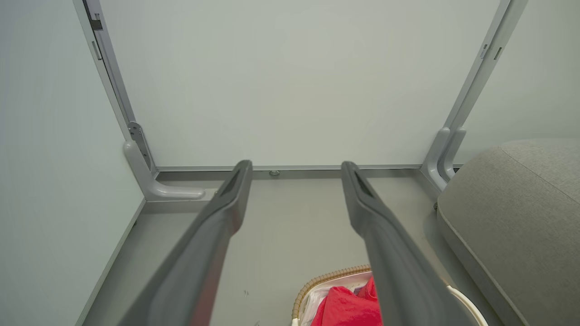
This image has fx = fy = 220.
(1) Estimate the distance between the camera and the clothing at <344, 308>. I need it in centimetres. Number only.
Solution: 34.4
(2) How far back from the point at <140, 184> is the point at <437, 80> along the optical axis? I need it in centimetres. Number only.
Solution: 8.3
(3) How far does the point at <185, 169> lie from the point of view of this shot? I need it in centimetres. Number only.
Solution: 70.8
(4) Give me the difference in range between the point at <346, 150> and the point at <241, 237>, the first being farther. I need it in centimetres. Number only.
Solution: 13.4
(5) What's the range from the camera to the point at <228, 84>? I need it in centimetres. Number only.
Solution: 56.7
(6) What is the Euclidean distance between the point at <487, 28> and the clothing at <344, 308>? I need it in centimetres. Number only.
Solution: 76.2
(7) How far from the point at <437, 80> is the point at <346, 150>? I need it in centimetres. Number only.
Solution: 32.9
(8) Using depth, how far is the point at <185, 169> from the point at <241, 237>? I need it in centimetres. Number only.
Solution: 29.1
